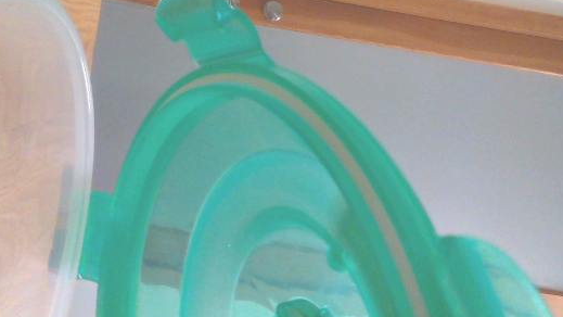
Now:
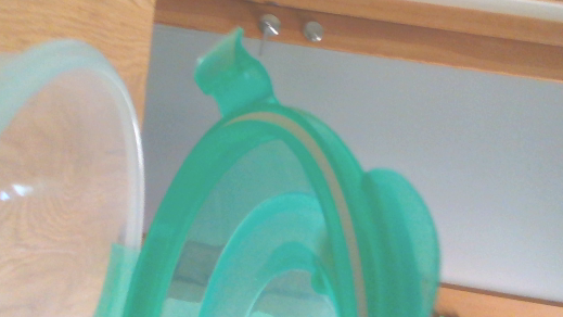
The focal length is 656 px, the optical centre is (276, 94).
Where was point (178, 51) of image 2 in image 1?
[133, 26]
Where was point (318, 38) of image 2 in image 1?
[277, 18]
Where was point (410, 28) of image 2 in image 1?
[370, 13]
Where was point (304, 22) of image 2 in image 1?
[264, 1]
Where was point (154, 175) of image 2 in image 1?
[104, 152]
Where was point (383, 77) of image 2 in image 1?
[341, 61]
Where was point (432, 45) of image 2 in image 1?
[390, 30]
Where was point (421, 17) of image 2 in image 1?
[381, 3]
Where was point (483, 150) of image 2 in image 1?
[435, 137]
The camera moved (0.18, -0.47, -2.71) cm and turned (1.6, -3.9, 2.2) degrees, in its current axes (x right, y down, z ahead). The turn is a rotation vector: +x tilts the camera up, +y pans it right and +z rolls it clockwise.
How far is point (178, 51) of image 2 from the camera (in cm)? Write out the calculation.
In image 1: (133, 26)
Lens distortion: small
With the camera's turn undone = (133, 26) rotated by (-1.6, 3.9, -2.2) degrees = (177, 50)
Disparity in x = 177 - 178 = -1 px, too small to triangulate
Depth ≈ 207.2 cm
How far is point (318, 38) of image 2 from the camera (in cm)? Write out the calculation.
In image 1: (277, 18)
Lens distortion: small
With the camera's turn undone = (277, 18) rotated by (-1.6, 3.9, -2.2) degrees = (319, 36)
Disparity in y = 36 - 38 = -2 px, too small to triangulate
Depth ≈ 201.3 cm
